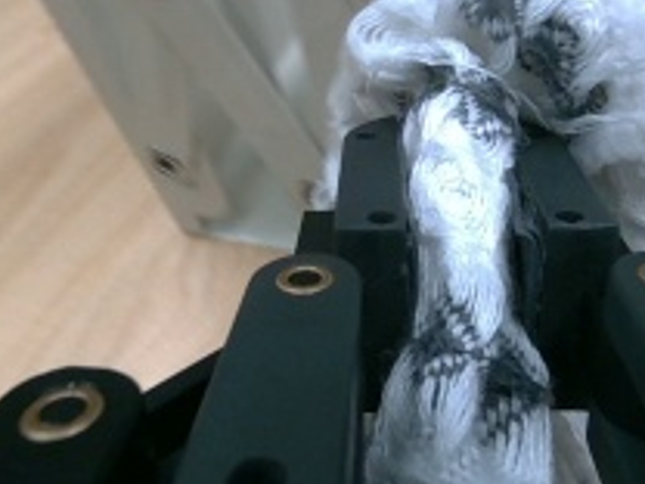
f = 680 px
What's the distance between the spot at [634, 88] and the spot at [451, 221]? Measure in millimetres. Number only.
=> 34
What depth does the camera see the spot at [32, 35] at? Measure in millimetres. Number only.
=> 274
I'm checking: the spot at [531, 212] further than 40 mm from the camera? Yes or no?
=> Yes.
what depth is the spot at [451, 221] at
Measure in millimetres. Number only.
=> 87
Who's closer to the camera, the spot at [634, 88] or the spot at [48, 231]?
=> spot at [634, 88]
